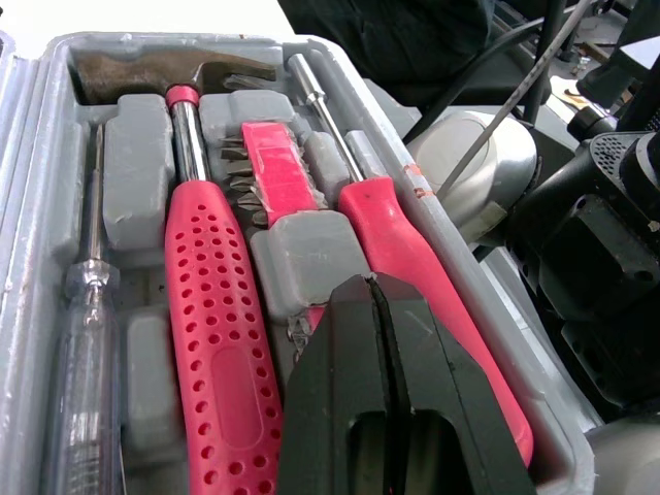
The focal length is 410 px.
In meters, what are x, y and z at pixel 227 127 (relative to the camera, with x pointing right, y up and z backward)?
(-0.036, 0.041, -0.137)

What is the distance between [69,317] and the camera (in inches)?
3.49

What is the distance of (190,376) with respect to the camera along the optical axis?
8.5 cm

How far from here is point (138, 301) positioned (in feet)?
0.334

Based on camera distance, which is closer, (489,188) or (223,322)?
(223,322)

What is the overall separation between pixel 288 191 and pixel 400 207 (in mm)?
37

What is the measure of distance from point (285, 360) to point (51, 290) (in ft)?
0.181

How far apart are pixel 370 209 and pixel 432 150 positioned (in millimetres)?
176

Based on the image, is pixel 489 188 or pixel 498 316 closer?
pixel 498 316

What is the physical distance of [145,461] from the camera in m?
0.083

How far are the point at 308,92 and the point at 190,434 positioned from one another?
0.440ft

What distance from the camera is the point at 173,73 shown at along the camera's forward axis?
15.1cm

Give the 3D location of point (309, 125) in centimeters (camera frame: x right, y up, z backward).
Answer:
(-0.9, 4.7, -15.5)

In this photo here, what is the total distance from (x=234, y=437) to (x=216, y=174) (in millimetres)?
80

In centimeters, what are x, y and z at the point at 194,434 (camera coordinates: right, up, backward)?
(-2.7, -3.6, -7.9)

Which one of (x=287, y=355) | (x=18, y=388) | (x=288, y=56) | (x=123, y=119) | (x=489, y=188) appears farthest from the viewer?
(x=489, y=188)

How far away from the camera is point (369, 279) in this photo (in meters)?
0.096

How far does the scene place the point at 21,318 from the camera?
0.274 ft

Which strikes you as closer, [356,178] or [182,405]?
[182,405]

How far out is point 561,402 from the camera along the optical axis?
0.309 feet

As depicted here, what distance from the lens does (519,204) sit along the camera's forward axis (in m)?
0.230

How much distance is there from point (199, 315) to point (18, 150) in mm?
73

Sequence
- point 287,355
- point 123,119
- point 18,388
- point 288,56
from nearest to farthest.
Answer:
point 18,388 < point 287,355 < point 123,119 < point 288,56
